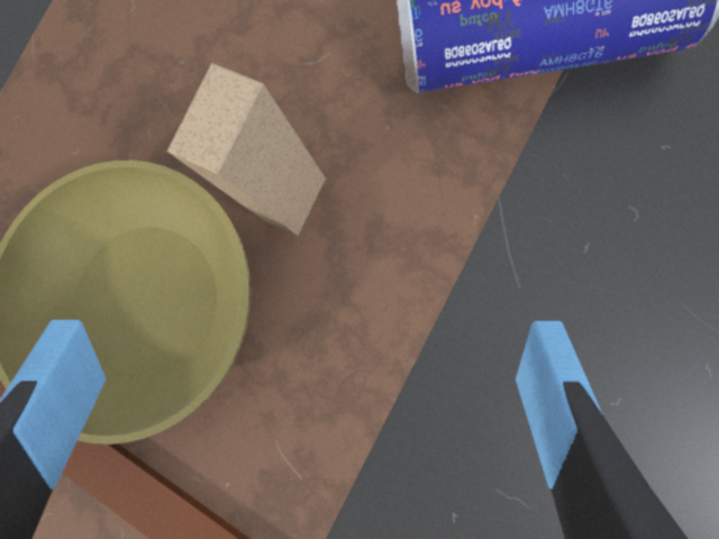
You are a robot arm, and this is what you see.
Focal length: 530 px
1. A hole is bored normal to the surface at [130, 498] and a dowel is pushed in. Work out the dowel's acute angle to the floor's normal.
0°
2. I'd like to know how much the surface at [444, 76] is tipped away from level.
81°
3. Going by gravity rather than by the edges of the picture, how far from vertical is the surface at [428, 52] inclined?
41°
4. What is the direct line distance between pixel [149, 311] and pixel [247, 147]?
12.9 centimetres
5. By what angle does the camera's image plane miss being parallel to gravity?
79°
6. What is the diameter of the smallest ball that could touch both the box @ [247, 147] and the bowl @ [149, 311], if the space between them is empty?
0.8 centimetres
